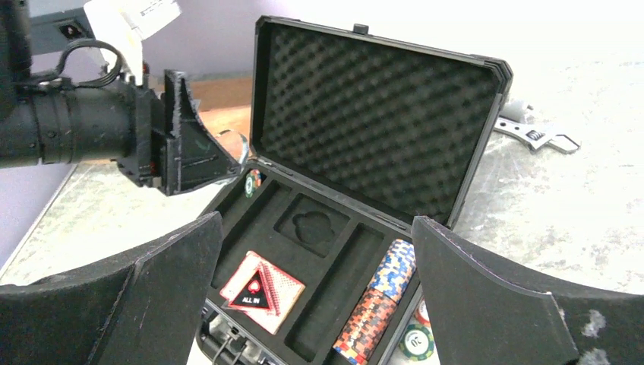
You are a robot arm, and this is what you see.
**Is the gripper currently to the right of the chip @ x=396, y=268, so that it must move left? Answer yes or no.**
no

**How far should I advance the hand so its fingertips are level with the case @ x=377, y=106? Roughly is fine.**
~26 cm

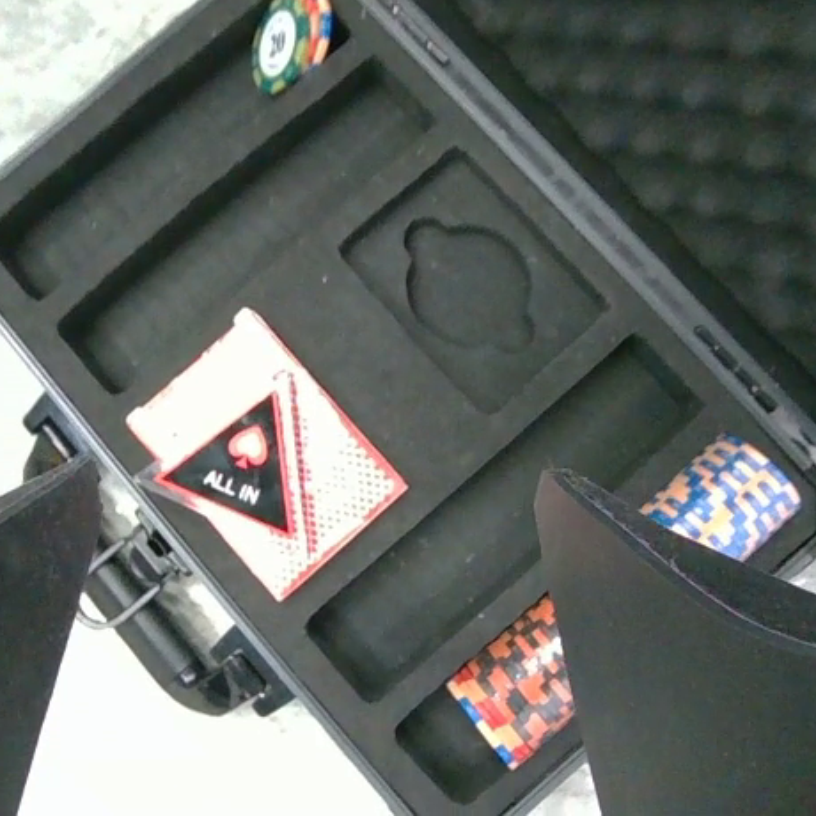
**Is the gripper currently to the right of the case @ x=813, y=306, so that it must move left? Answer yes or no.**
no

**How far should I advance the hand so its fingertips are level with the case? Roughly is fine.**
~13 cm

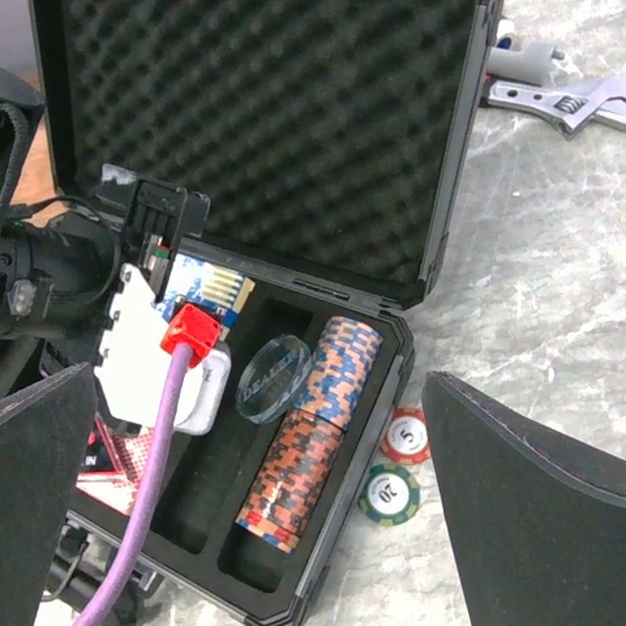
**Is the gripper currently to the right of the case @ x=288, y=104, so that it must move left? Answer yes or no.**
no

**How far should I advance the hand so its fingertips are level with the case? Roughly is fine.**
~27 cm

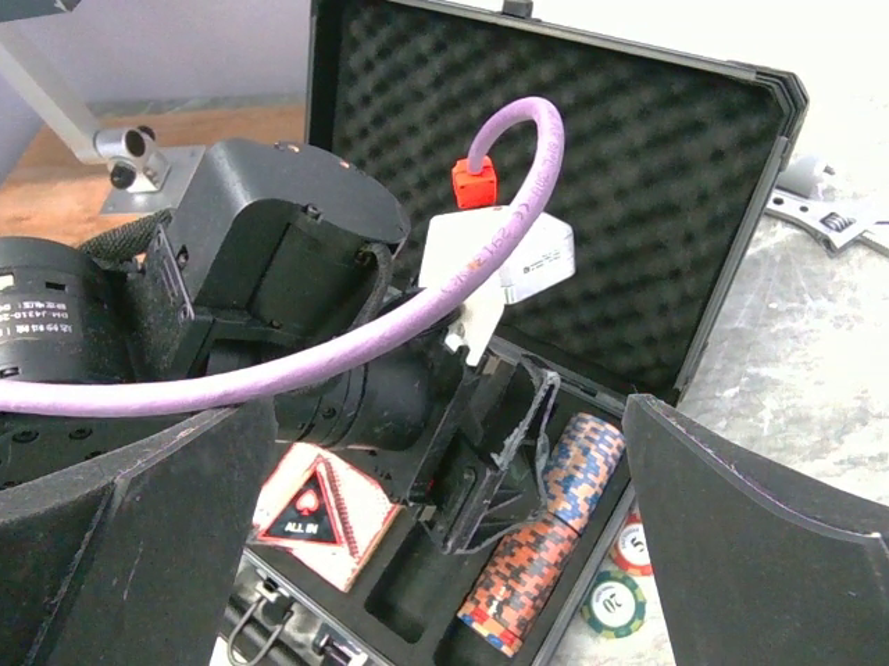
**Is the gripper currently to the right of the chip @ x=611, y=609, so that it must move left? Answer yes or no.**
no

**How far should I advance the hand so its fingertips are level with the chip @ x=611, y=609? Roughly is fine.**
~3 cm

